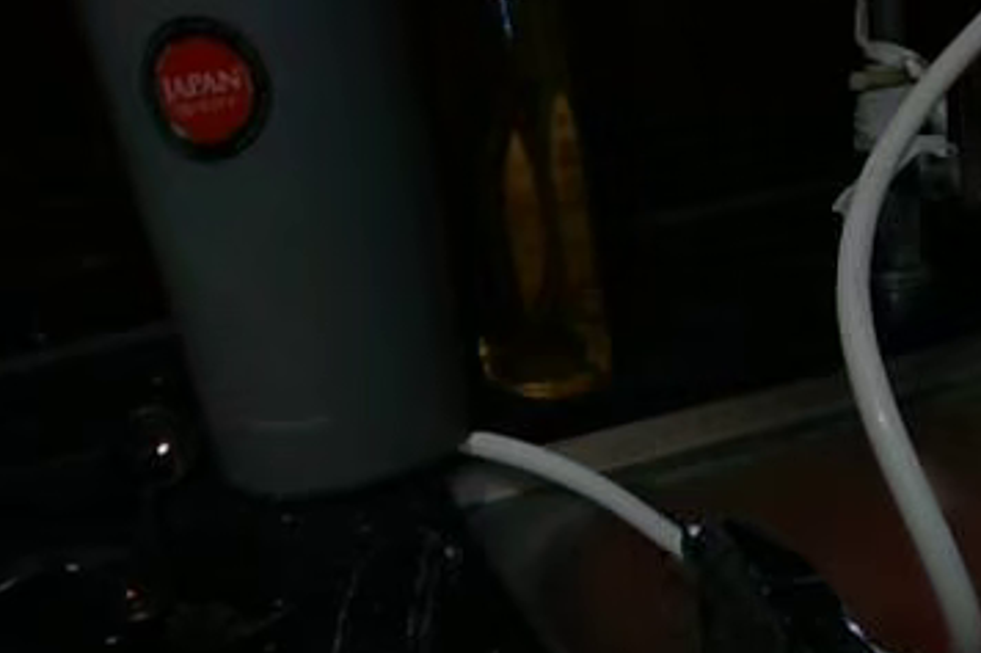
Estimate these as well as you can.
Q1. Would you say the red badge is wider than 2 cm?
(A) Yes (B) No
A1. A

Q2. which way would the red badge have to go, left or right, to be in the middle of the frame horizontally?
(A) right (B) left
A2. A

